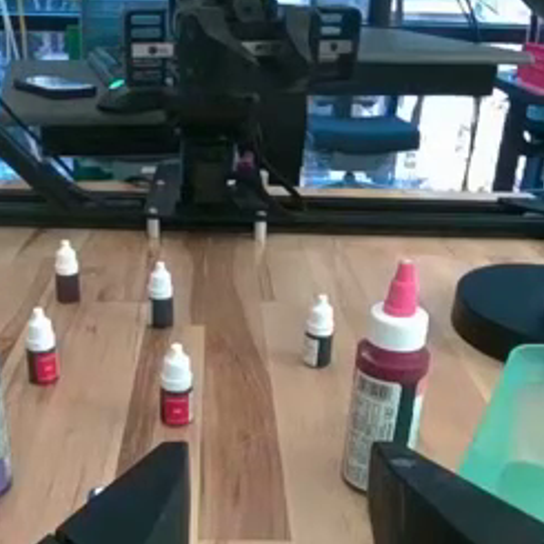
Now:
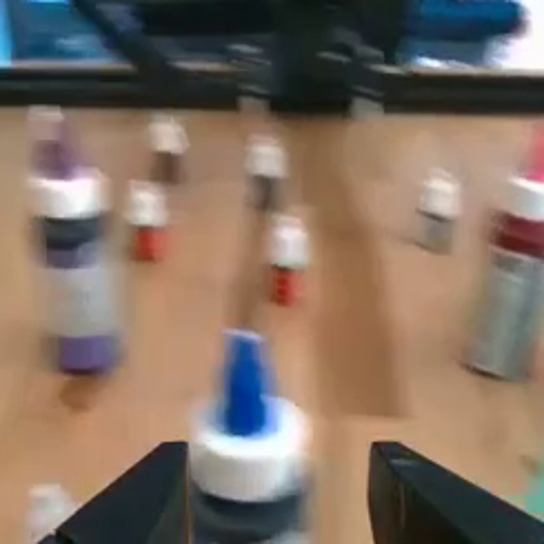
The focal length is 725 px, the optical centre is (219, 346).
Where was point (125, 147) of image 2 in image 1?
[26, 269]
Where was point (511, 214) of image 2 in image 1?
[374, 345]
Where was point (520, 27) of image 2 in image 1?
[404, 144]
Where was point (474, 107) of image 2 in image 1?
[357, 228]
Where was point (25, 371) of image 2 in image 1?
out of view
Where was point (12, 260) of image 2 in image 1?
out of view
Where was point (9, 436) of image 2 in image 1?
out of view
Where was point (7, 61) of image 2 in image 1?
out of view
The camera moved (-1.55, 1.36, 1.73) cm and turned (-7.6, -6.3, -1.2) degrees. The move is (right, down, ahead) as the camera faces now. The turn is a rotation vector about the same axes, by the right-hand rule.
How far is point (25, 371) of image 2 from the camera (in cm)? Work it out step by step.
In image 1: out of view, so can't triangulate
Depth by eye ≈ 35.6 cm
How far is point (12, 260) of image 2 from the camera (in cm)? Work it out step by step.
In image 1: out of view, so can't triangulate
Depth by eye ≈ 45.0 cm
